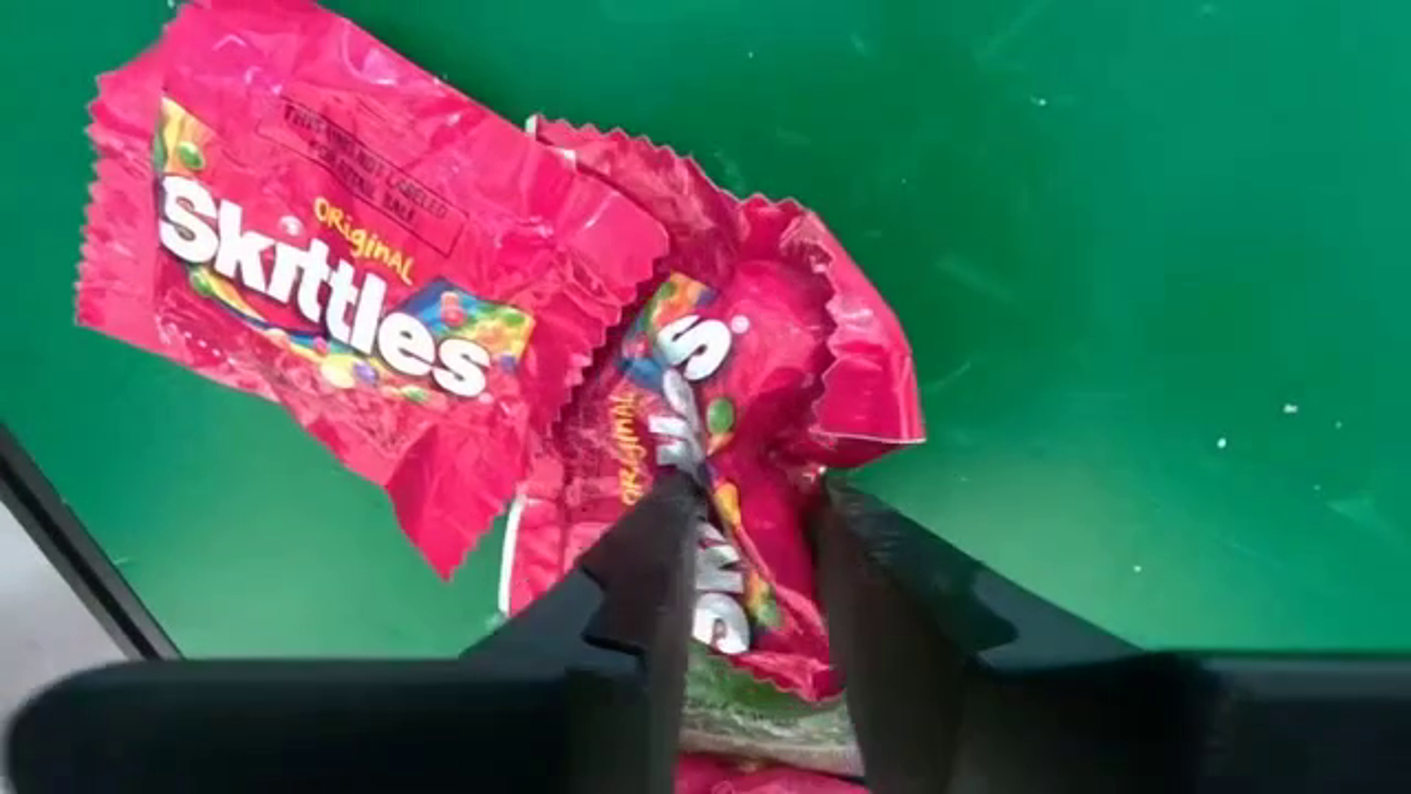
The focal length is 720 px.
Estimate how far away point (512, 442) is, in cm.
11.4
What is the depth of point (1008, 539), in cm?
11.1
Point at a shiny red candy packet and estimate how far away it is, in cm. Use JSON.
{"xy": [356, 250], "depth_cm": 10.9}
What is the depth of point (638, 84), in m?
0.098
